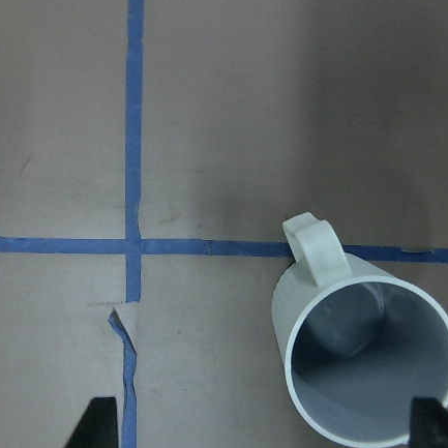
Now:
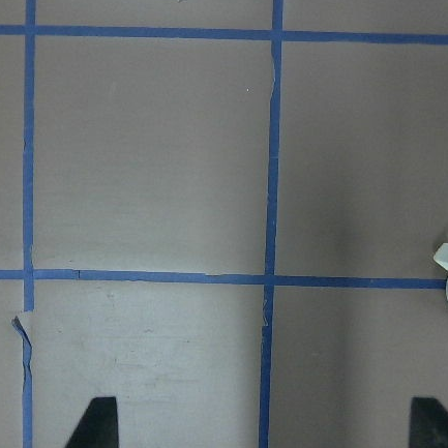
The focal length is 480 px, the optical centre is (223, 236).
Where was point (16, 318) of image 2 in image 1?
[113, 312]
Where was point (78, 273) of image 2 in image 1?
[209, 245]
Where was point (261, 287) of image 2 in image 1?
out of view
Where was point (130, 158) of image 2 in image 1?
[295, 67]
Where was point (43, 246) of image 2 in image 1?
[157, 204]
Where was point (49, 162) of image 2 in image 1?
[167, 72]
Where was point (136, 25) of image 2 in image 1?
out of view
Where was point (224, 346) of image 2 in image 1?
hidden
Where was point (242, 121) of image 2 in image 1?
out of view
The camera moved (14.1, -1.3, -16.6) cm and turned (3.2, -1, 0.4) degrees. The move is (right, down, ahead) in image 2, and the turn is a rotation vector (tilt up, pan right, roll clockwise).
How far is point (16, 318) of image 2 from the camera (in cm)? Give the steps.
In image 1: (113, 312)
Lens distortion: small
Without the rotation = (113, 312) rotated by (-3.2, 1, -0.4) degrees = (121, 340)
Disparity in x = 121 − 16 = 105 px
Pixels from centre = 121 − 223 = -102 px
Depth = (focal length × move right − pixels from centre × move ahead) ÷ disparity = (480 × 14.1 − (-102) × (-16.6)) ÷ 105 = (6768 − 1693.2) ÷ 105 = 5074.8 ÷ 105 = 48.3 cm
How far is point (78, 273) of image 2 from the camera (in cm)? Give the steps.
In image 1: (209, 245)
Lens distortion: small
Without the rotation = (209, 245) rotated by (-3.2, 1, -0.4) degrees = (218, 272)
Disparity in x = 218 − 78 = 140 px
Pixels from centre = 218 − 223 = -5 px
Depth = (focal length × move right − pixels from centre × move ahead) ÷ disparity = (480 × 14.1 − (-5) × (-16.6)) ÷ 140 = (6768 − 83) ÷ 140 = 6685 ÷ 140 = 47.8 cm
